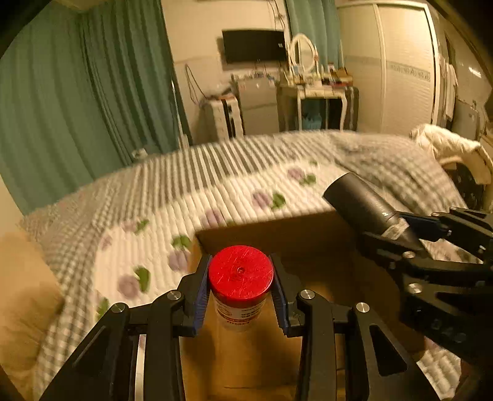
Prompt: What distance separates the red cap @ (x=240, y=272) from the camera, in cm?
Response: roughly 9.9 centimeters

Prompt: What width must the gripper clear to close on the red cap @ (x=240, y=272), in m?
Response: roughly 0.035 meters

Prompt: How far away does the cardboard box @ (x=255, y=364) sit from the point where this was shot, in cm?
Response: roughly 16.9 centimeters

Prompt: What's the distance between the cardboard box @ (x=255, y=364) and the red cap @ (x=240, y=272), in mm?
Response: roughly 163 millimeters

